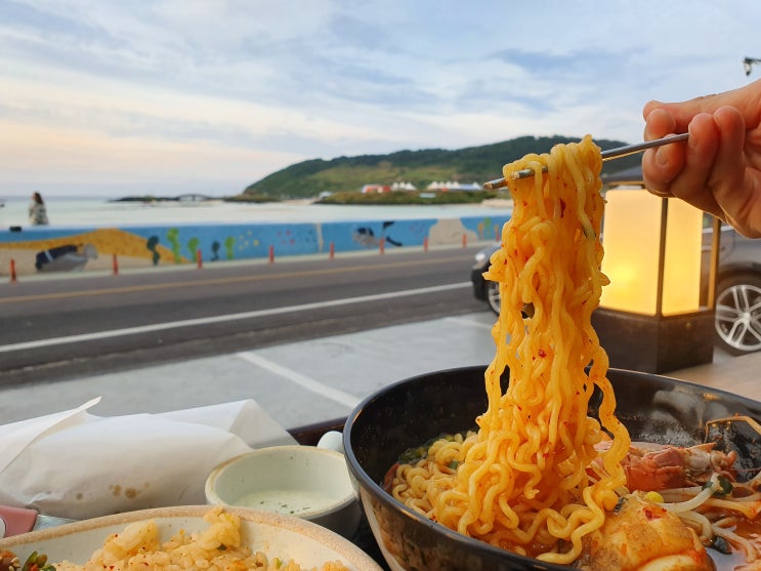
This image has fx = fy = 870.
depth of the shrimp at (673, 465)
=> 46.6 centimeters
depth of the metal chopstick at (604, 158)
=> 47.9 centimeters
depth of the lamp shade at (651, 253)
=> 128.0 centimeters
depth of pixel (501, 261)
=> 47.6 centimeters
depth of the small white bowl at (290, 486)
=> 59.4 centimeters
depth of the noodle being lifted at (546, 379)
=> 46.9 centimeters
